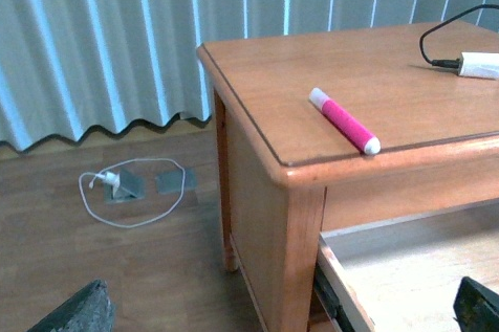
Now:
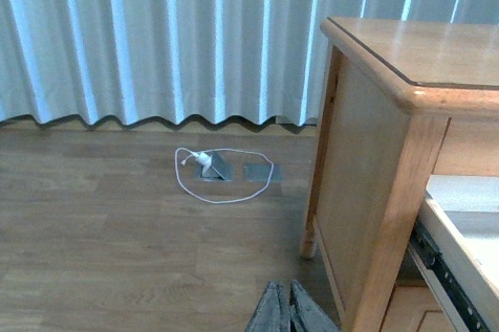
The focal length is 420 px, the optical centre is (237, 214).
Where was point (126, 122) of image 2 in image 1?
[20, 147]
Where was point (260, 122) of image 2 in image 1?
[164, 123]
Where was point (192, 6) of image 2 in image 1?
[64, 16]
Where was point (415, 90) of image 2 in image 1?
[287, 171]
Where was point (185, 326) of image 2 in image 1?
out of view
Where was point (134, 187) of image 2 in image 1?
[42, 226]
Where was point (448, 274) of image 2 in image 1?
[349, 328]
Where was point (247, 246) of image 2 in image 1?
[172, 270]
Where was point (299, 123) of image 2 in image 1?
[203, 117]
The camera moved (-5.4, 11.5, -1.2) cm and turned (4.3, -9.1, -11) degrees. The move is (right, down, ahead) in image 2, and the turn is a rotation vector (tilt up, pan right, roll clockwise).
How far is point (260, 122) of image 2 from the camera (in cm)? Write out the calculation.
In image 1: (164, 123)
Lens distortion: small
Corrected for the turn = (164, 123) rotated by (-4.3, 9.1, 11) degrees = (247, 151)
Parallax in y = 151 - 122 = 29 px
Pixels from centre = 151 - 214 = -63 px
Depth = (focal length × move down - pixels from centre × move ahead) / parallax = (420 × 11.5 - (-63) × (-1.2)) / 29 = (4830 - 75.6) / 29 = 4754.4 / 29 = 163.9 cm
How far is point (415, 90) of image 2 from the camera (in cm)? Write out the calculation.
In image 1: (287, 171)
Lens distortion: small
Corrected for the turn = (287, 171) rotated by (-4.3, 9.1, 11) degrees = (360, 219)
Parallax in y = 219 - 90 = 129 px
Pixels from centre = 219 - 214 = 5 px
Depth = (focal length × move down - pixels from centre × move ahead) / parallax = (420 × 11.5 - 5 × (-1.2)) / 129 = (4830 - (-6)) / 129 = 4836 / 129 = 37.5 cm
